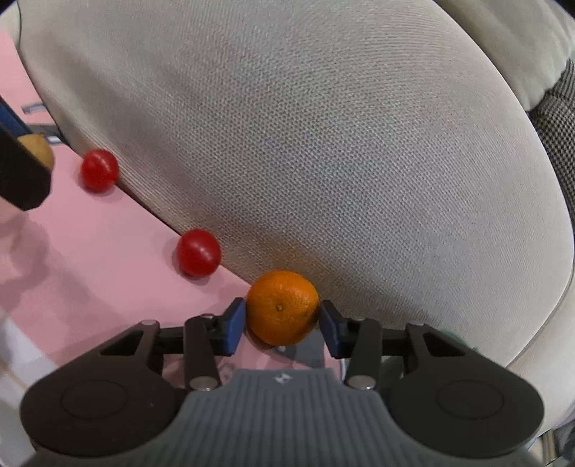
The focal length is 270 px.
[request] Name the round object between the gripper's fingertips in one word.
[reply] Orange
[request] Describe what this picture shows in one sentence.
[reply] A black gripper is closed around a round orange fruit, with two small red fruits on a pink and white surface beside a grey cushion.
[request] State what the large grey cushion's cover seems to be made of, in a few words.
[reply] Woven fabric
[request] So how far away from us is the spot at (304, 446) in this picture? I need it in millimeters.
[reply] Approx. 38 mm.
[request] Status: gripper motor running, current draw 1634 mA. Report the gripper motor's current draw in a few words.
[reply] 1634 mA
